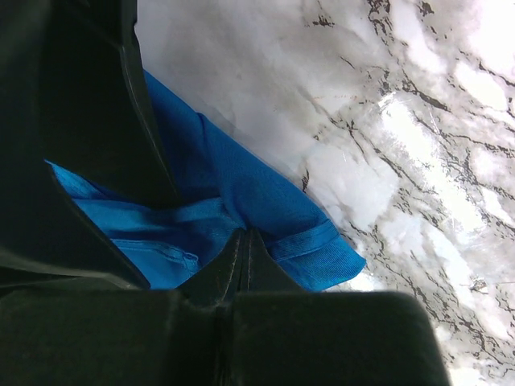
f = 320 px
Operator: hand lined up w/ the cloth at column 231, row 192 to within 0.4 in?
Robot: No.
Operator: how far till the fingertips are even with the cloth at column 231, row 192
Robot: 1.0 cm.
